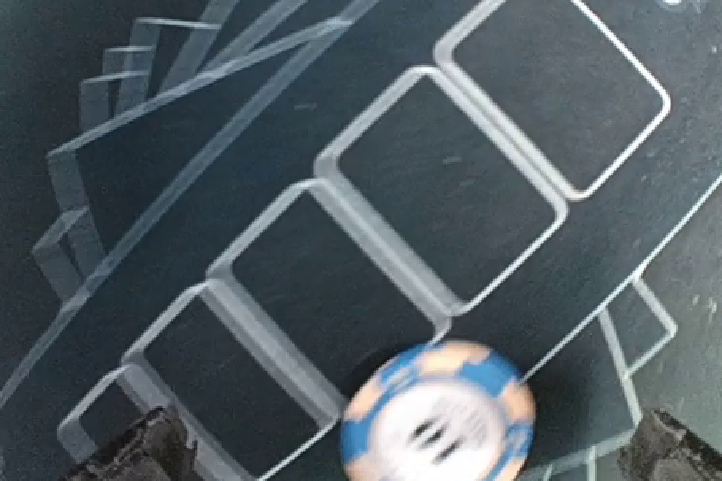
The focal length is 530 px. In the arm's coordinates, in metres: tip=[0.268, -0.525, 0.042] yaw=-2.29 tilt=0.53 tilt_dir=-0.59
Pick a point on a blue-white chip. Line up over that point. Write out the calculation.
Blue-white chip: at (438, 429)
Where the gripper would land: (410, 425)
Gap right in the picture: about 0.006 m
Gap up in the picture: about 0.000 m
Picture right, in the arm's axes = (cos(yaw), sin(yaw)) = (cos(-2.29), sin(-2.29)) = (-0.659, -0.752)
Picture up, in the arm's axes = (-sin(yaw), cos(yaw)) = (0.752, -0.659)
Move = gap right * picture right + gap up * picture up = 0.006 * (-0.659, -0.752) + 0.000 * (0.752, -0.659) = (-0.004, -0.005) m
New position = tip + move = (0.268, -0.525) + (-0.004, -0.005) = (0.264, -0.530) m
Length of the move = sqrt((-0.004)^2 + (-0.005)^2) = 0.006 m
Already lined up (within 0.02 m)? 0.006 < 0.02, so yes
